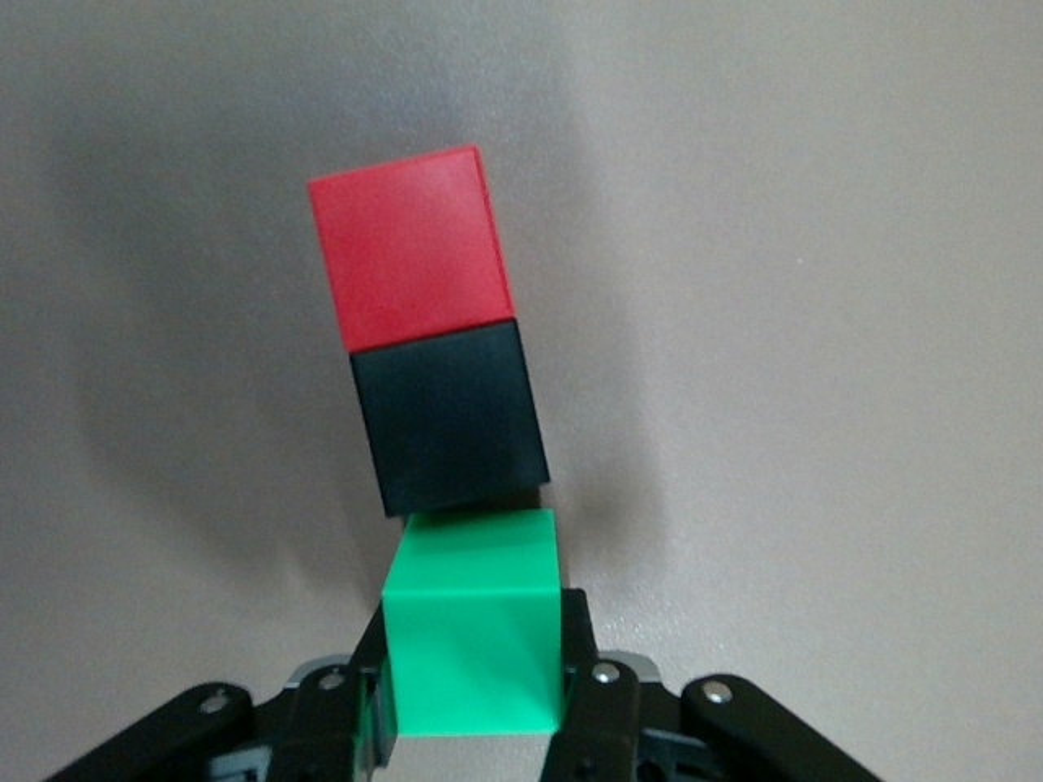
The maximum extent of the green cube is roughly 4.7 centimetres.
The green cube is roughly 3.4 centimetres across.
Looking through the camera, the green cube is about 12.2 centimetres away.
